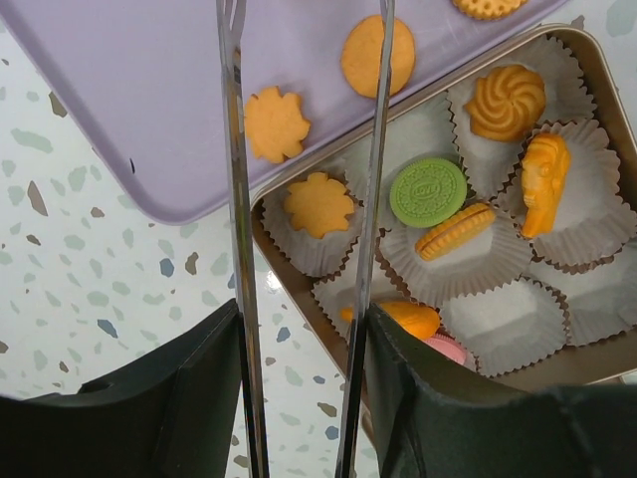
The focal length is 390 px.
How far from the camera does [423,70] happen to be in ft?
0.719

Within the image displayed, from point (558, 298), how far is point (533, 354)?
45mm

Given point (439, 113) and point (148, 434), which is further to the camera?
point (439, 113)

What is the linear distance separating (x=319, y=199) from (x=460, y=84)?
0.338ft

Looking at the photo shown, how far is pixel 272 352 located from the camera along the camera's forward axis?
31.1 cm

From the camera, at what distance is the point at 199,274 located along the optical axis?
0.296 meters

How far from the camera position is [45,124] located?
0.890 ft

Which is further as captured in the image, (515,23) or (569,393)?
(515,23)

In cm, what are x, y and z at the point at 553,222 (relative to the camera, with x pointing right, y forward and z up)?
(13.4, 22.6, 1.2)

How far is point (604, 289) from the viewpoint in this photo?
0.245 meters

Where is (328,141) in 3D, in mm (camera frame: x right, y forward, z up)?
(2, 231, 60)

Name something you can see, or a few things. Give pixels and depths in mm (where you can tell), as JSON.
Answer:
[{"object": "purple tray", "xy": [150, 100], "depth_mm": 250}, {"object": "square metal tin", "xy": [299, 300], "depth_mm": 235}, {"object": "round orange cookie", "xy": [377, 55]}, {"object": "orange flower cookie", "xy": [274, 122], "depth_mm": 230}]

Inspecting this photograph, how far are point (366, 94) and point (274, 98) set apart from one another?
5.4cm

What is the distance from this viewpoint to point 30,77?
26.1cm

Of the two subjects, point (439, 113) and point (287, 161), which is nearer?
point (439, 113)

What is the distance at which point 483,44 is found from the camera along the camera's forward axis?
210 millimetres

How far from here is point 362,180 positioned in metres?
0.229

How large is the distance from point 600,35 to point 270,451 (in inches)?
15.34
